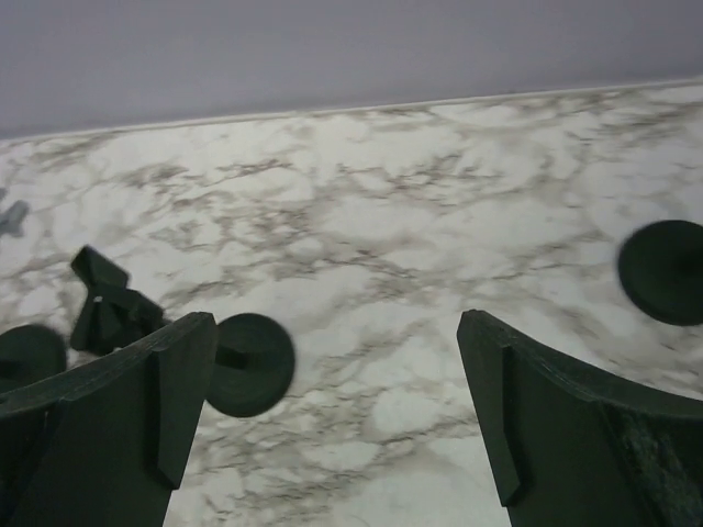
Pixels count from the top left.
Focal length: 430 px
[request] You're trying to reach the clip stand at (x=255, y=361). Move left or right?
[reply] left
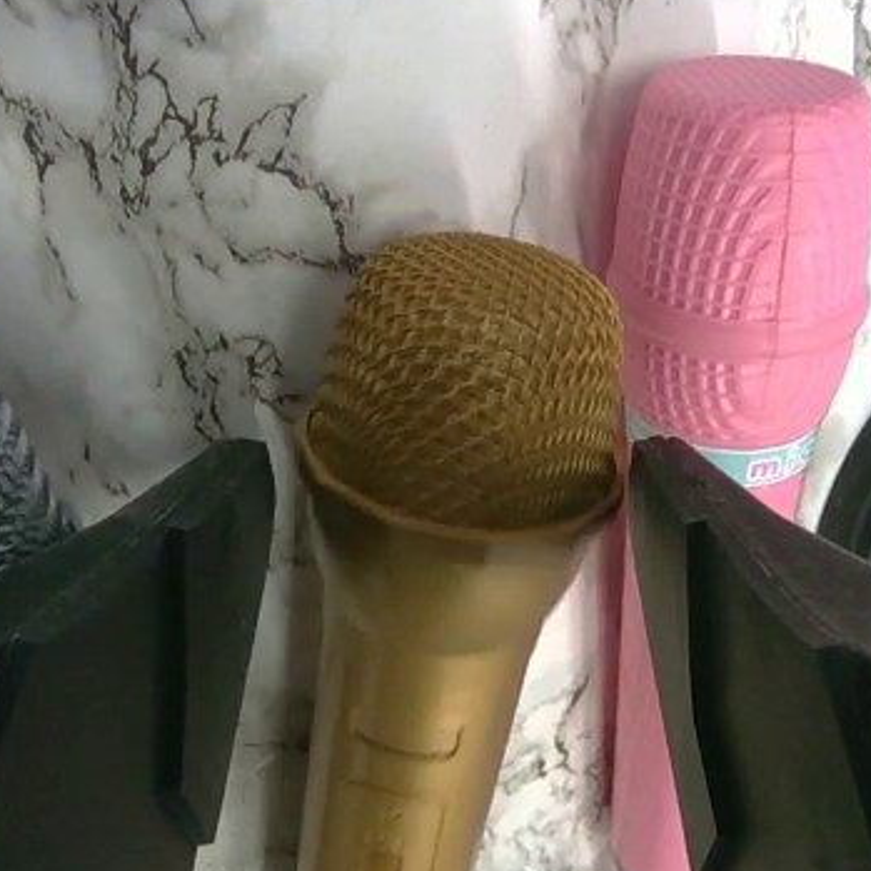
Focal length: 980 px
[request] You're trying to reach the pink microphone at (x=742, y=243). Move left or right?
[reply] right
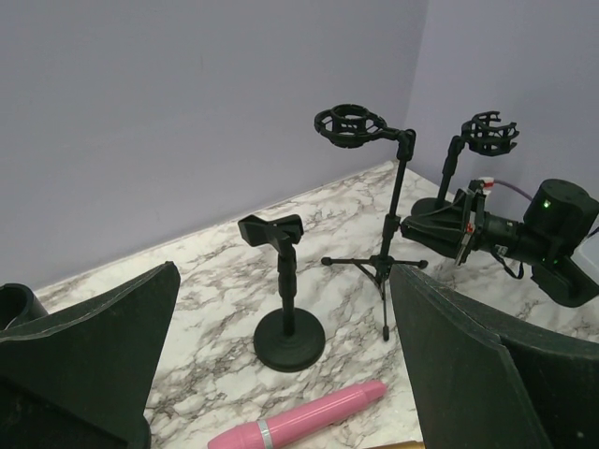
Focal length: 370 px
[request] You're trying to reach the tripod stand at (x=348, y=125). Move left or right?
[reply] right
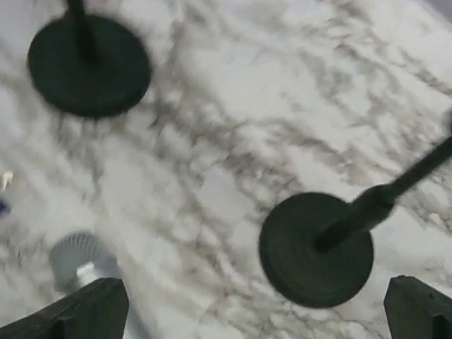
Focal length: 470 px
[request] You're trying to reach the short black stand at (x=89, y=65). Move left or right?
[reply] left
